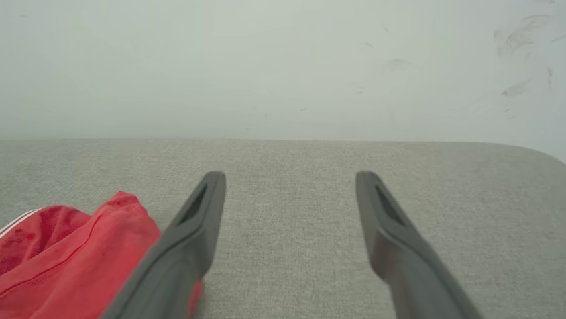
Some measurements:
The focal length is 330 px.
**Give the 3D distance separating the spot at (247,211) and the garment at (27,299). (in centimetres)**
~18.1 centimetres

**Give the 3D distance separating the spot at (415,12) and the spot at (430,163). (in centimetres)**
~26.1 centimetres

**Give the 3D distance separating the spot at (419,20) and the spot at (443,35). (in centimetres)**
~4.7 centimetres

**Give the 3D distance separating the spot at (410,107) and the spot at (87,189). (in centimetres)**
~51.5 centimetres

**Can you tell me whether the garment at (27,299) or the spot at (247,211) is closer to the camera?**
The garment at (27,299) is nearer the lens.

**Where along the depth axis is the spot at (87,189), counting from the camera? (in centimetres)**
It's about 36.1 centimetres away.

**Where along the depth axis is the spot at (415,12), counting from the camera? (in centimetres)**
It's about 50.7 centimetres away.

